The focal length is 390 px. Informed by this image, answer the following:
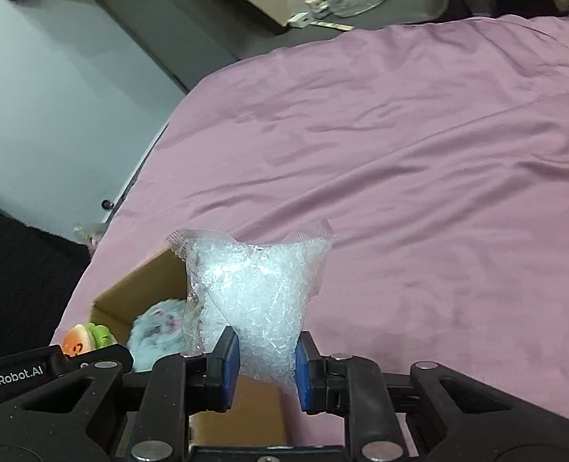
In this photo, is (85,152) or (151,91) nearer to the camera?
(85,152)

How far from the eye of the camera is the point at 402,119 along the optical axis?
0.39 meters

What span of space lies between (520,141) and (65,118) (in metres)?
1.54

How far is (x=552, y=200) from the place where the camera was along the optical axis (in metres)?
0.26

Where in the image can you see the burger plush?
[83,341]

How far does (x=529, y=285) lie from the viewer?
0.784ft

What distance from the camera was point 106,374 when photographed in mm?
81

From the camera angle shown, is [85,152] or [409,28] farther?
[85,152]

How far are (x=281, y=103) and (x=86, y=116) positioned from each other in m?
1.22

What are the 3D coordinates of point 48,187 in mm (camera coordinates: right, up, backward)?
(-911, 179, -1323)

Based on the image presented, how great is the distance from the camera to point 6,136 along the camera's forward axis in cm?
116.2

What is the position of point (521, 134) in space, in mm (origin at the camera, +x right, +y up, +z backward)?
(205, 84, -288)

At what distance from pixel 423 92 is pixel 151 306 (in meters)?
0.35

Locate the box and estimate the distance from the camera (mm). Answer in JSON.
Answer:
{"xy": [147, 286], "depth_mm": 344}

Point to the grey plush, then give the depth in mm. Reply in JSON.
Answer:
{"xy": [160, 331], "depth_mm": 327}

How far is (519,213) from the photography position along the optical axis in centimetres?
26.9

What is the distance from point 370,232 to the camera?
0.33m

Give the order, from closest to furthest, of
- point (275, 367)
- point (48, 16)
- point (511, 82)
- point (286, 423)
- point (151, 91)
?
1. point (275, 367)
2. point (286, 423)
3. point (511, 82)
4. point (48, 16)
5. point (151, 91)

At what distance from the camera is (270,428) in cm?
23.9

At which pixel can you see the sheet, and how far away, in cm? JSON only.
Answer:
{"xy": [468, 212], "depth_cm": 29.2}

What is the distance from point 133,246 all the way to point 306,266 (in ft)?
1.55
